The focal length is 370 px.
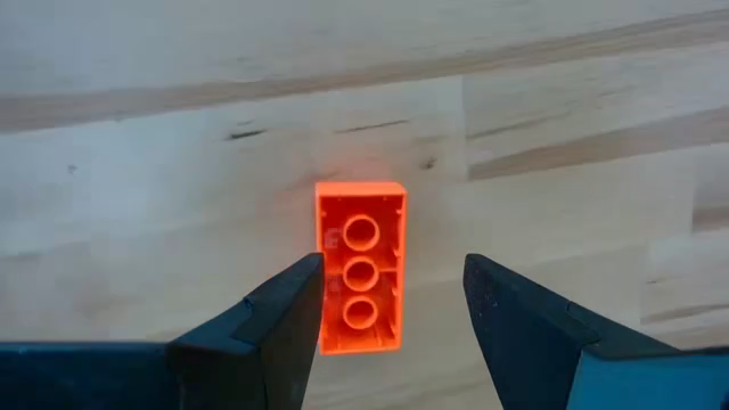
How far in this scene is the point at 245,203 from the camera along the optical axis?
0.477 feet

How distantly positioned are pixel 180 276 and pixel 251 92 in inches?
3.10

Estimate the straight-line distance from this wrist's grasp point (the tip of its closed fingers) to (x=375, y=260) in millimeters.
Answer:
20

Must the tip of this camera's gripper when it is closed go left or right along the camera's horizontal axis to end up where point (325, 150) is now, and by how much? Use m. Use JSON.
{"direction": "left", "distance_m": 0.026}

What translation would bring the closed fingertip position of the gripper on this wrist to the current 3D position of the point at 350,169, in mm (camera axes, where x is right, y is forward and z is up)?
(-17, 38, 35)

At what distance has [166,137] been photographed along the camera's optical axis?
0.442 feet

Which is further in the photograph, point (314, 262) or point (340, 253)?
point (340, 253)

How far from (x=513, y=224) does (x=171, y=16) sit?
156mm

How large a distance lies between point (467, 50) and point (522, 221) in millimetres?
77

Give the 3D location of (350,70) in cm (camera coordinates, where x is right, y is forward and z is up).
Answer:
(-0.6, 13.7, 5.2)

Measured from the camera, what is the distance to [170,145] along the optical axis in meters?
0.136

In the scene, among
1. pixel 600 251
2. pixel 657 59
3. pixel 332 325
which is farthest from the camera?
pixel 600 251

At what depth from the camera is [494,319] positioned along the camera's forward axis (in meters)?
0.088

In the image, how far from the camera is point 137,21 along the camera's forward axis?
12.4 cm

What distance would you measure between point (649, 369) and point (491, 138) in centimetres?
11.6

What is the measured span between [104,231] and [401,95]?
0.126 meters

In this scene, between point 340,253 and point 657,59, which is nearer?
point 340,253

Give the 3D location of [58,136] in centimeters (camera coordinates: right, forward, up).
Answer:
(-11.0, 13.0, 2.6)

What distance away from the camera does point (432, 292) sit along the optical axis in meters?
0.167

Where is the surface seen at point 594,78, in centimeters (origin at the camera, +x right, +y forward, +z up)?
(9.4, 15.1, 5.4)

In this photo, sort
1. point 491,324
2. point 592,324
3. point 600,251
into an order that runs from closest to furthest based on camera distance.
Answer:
point 592,324, point 491,324, point 600,251

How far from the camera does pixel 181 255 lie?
14.7 cm

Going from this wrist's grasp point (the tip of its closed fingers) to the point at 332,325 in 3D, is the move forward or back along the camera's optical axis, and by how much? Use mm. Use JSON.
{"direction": "forward", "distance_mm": 19}

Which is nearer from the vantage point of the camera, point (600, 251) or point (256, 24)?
point (256, 24)

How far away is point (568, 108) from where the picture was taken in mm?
153

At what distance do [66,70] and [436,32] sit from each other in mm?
131

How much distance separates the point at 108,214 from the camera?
0.139 meters
